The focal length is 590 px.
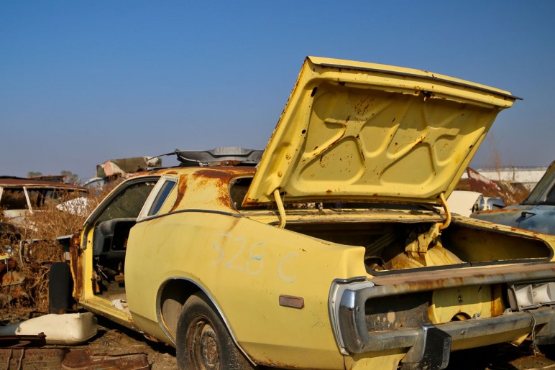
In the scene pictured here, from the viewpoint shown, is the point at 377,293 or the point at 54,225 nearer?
the point at 377,293

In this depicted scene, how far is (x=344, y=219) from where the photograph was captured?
394 cm

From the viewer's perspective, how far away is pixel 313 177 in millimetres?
3869

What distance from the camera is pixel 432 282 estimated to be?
10.1 ft

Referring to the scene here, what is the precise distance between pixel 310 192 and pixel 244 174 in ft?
1.59

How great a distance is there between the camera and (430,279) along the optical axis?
122 inches

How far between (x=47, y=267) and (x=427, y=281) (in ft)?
15.4

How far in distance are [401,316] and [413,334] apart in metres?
0.26

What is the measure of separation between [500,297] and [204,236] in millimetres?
1840

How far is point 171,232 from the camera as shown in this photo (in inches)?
156

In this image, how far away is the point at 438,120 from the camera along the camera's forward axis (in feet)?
13.3

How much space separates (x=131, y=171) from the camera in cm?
1273

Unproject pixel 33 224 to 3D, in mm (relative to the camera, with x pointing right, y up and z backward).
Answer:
(-3506, -568, -8417)

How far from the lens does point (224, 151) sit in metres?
6.18

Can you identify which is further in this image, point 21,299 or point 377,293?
point 21,299

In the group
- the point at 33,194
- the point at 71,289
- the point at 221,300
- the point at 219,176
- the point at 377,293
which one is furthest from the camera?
the point at 33,194

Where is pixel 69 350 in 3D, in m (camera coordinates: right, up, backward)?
(-1.35, -1.07, -3.80)

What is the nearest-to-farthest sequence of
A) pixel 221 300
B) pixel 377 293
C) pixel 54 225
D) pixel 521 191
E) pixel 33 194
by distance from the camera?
pixel 377 293 < pixel 221 300 < pixel 54 225 < pixel 33 194 < pixel 521 191

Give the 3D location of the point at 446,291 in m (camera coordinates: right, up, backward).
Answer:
(0.95, -0.60, -3.38)

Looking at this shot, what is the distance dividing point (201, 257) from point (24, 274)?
3564 millimetres

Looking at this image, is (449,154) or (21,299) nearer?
(449,154)

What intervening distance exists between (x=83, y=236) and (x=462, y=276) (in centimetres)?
328

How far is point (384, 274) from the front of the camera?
316 centimetres
